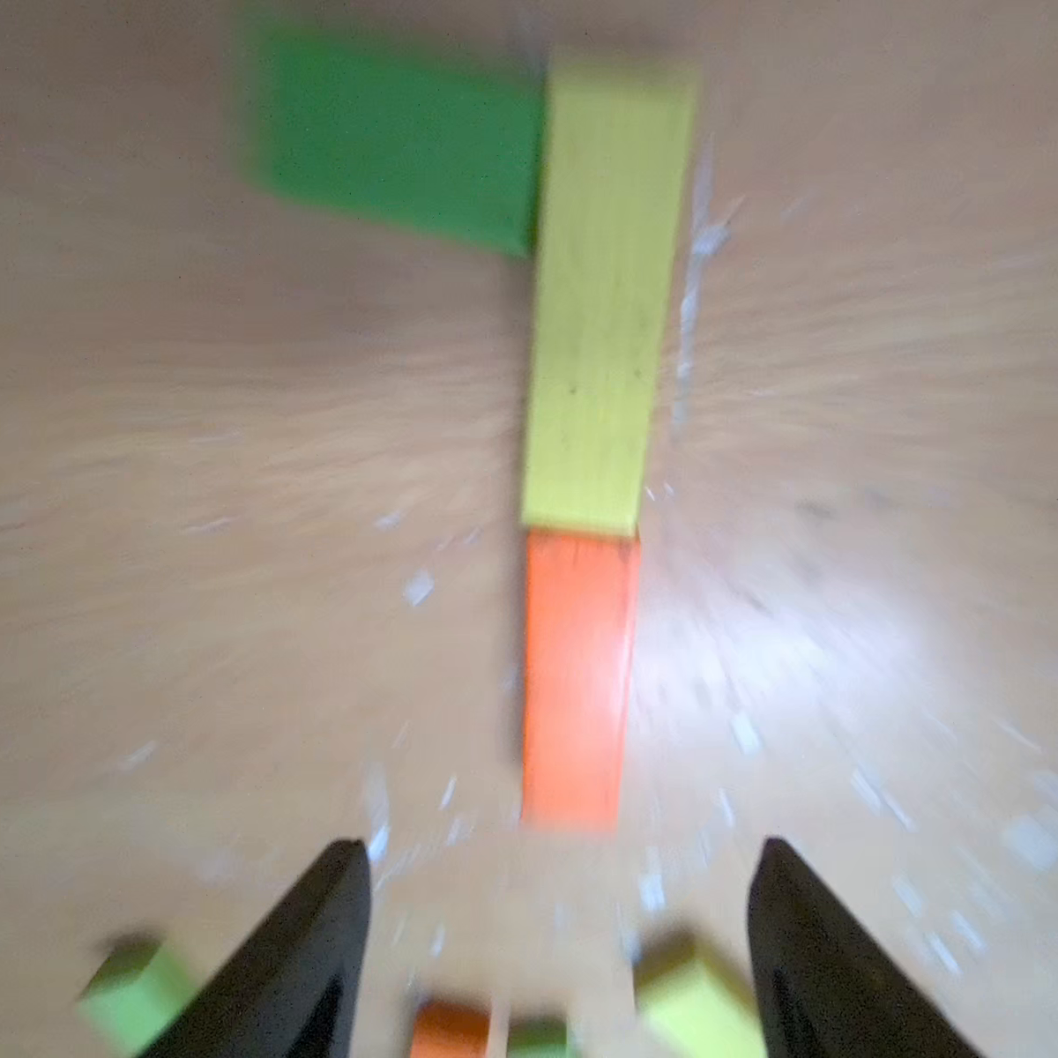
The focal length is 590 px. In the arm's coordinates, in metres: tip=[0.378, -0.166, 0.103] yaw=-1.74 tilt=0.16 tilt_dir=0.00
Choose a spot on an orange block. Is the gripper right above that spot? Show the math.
Orange block: pixel (582, 570)
Spot straight below the gripper: (552, 636)
Offset right in the image ~ 0.008 m
Offset up in the image ~ 0.020 m
Image right, in the arm's axes = (cos(yaw), sin(yaw)) = (cos(-1.74), sin(-1.74)) = (-0.168, -0.986)
Image up, in the arm's axes = (-sin(yaw), cos(yaw)) = (0.986, -0.168)
Move = offset right * image right + offset up * image up = 0.008 * (-0.168, -0.986) + 0.020 * (0.986, -0.168) = (0.018, -0.011) m
New position = tip + move = (0.378, -0.166) + (0.018, -0.011) = (0.396, -0.177) m
Distance to move = sqrt(0.018**2 + (-0.011)**2) = 0.021 m
Lined up (within 0.02 m)? 0.021 >= 0.02, so no
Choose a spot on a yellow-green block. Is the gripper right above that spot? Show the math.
Yellow-green block: pixel (617, 112)
Spot straight below the gripper: (552, 636)
Offset right in the image ~ 0.014 m
Offset up in the image ~ 0.120 m
Image right, in the arm's axes = (cos(yaw), sin(yaw)) = (cos(-1.74), sin(-1.74)) = (-0.168, -0.986)
Image up, in the arm's axes = (-sin(yaw), cos(yaw)) = (0.986, -0.168)
Move = offset right * image right + offset up * image up = 0.014 * (-0.168, -0.986) + 0.120 * (0.986, -0.168) = (0.116, -0.034) m
New position = tip + move = (0.378, -0.166) + (0.116, -0.034) = (0.494, -0.200) m
Distance to move = sqrt(0.116**2 + (-0.034)**2) = 0.121 m
Lined up (within 0.02 m)? 0.121 >= 0.02, so no
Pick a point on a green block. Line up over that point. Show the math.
Green block: pixel (394, 137)
Spot straight below the gripper: (552, 636)
Offset right in the image ~ -0.035 m
Offset up in the image ~ 0.117 m
Image right, in the arm's axes = (cos(yaw), sin(yaw)) = (cos(-1.74), sin(-1.74)) = (-0.168, -0.986)
Image up, in the arm's axes = (-sin(yaw), cos(yaw)) = (0.986, -0.168)
Move = offset right * image right + offset up * image up = -0.035 * (-0.168, -0.986) + 0.117 * (0.986, -0.168) = (0.121, 0.015) m
New position = tip + move = (0.378, -0.166) + (0.121, 0.015) = (0.499, -0.151) m
Distance to move = sqrt(0.121**2 + 0.015**2) = 0.122 m
Lined up before the move (within 0.02 m)? 0.122 >= 0.02, so no
